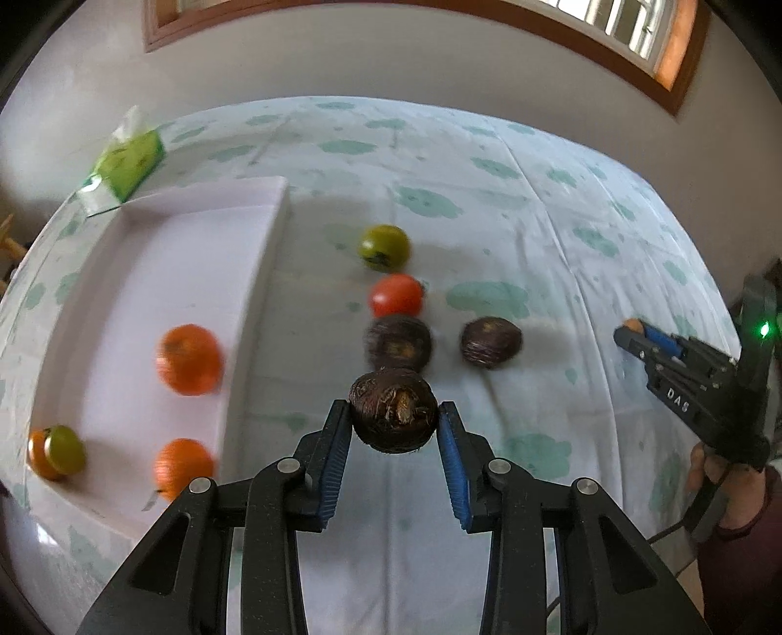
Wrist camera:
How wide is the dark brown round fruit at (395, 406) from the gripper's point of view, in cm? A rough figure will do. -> About 3 centimetres across.
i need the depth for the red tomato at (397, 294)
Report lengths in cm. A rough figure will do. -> I'd estimate 18 centimetres.
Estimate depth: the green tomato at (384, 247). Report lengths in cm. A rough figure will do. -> It's roughly 20 centimetres from the lens.
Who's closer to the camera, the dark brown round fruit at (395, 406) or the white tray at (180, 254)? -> The dark brown round fruit is closer.
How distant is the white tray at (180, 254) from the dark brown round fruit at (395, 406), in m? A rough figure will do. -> The distance is about 0.23 metres.
